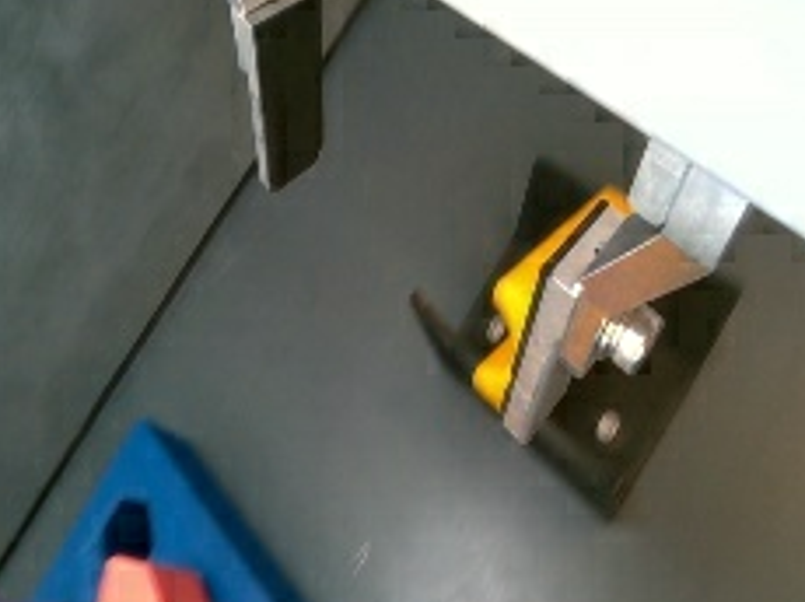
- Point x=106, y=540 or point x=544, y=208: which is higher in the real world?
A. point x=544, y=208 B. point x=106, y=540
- B
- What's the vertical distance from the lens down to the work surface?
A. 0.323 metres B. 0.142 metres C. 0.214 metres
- A
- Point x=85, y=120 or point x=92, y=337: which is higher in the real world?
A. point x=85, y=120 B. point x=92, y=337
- A
